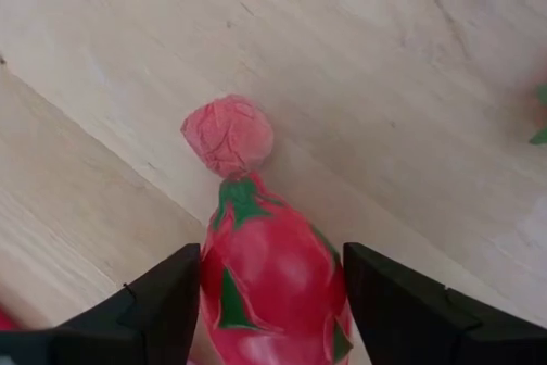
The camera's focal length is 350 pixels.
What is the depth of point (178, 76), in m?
0.127
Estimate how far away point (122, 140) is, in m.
0.134
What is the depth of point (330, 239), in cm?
12.8
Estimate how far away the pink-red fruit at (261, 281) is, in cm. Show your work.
Real span ≈ 3.9 cm
Endpoints: (201, 281), (344, 281)
Apparent span = 344 - 201 = 143 px
Depth = focal length × real span / apparent span = 350 × 3.9 / 143 = 9.5 cm
